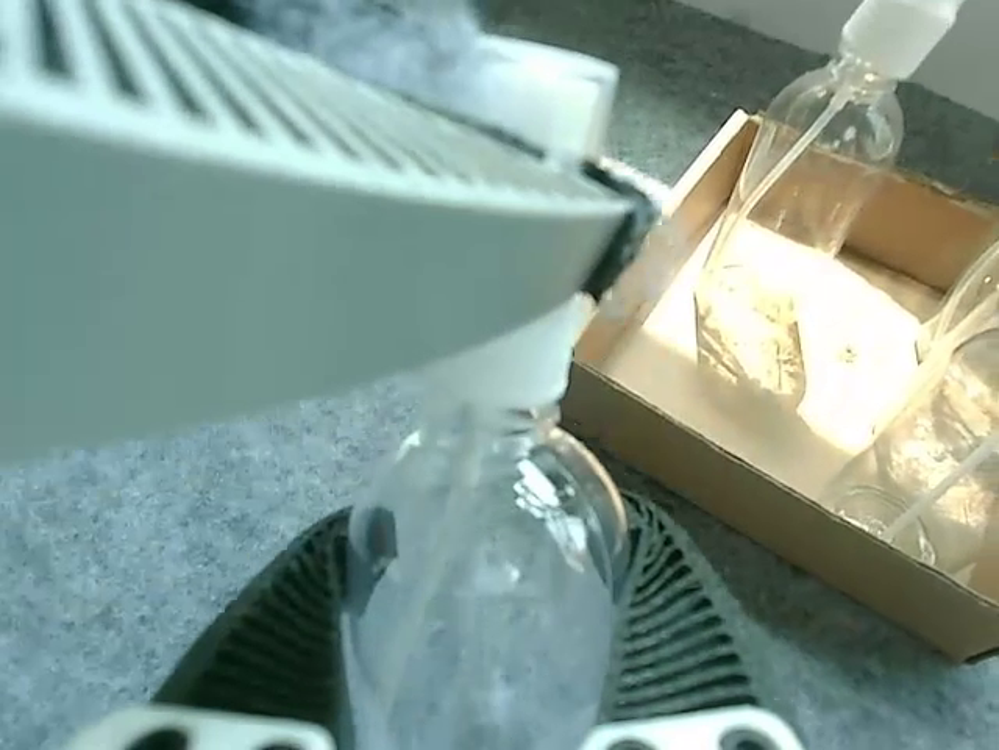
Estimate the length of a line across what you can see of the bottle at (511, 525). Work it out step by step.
Physical span ≈ 4.1 cm
Opposite edges: (350, 525), (626, 525)
Span in pixels = 626 − 350 = 276 px
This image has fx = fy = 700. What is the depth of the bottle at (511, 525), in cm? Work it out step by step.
Depth = focal length × physical span ÷ span in pixels = 700 × 4.1 ÷ 276 = 10.4 cm
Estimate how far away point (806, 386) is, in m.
0.262
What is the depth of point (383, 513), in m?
0.100
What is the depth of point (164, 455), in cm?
23.4
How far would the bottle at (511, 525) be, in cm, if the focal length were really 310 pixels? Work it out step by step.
Depth = focal length × physical span ÷ span in pixels = 310 × 4.1 ÷ 276 = 4.6 cm
